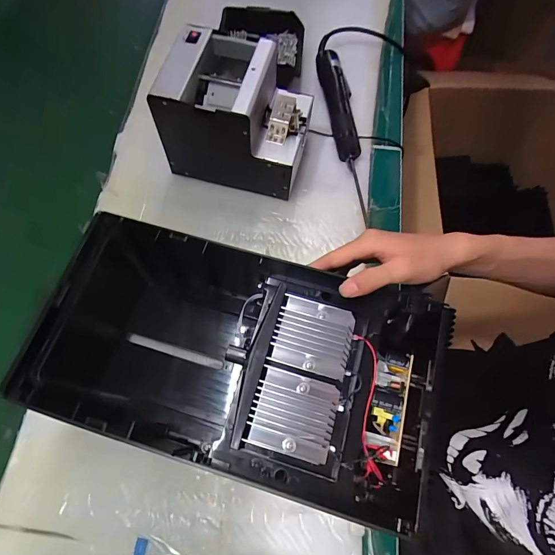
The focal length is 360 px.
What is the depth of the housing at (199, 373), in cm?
38.0
